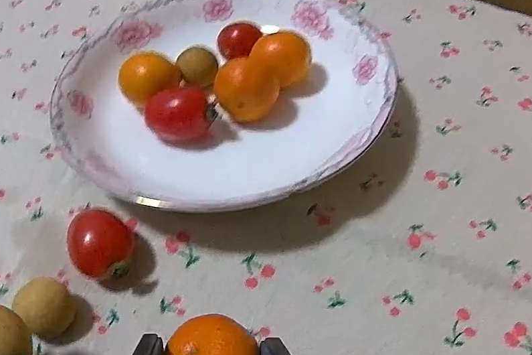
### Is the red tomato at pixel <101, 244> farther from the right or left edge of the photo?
right

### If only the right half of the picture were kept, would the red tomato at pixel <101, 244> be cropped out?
yes

